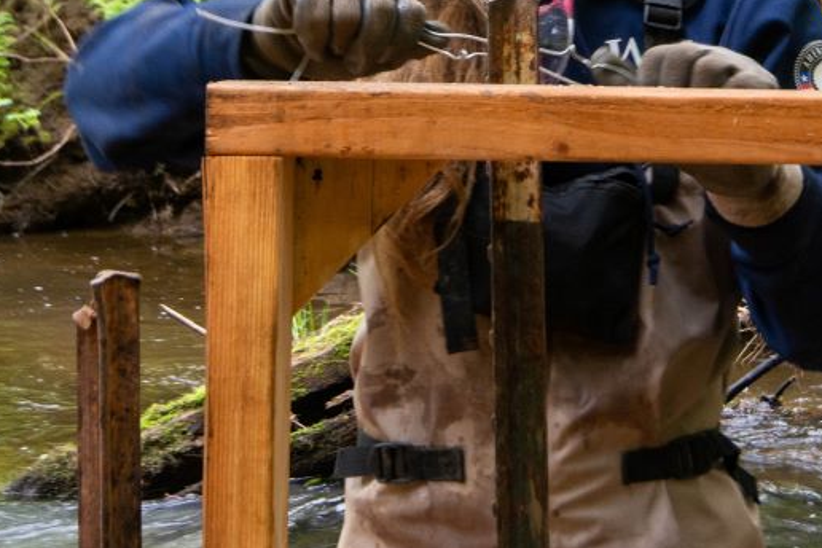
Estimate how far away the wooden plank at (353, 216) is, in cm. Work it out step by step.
Edge pixels: (291, 309), (436, 165)
Actual span ≈ 21.2 cm
Span in pixels = √((436 - 291)² + (309 - 165)²) = 204 px
Focal length ≈ 1400 px
Distance from the camera = focal length × actual span / span in pixels = 1400 × 21.2 / 204 = 145.5 cm
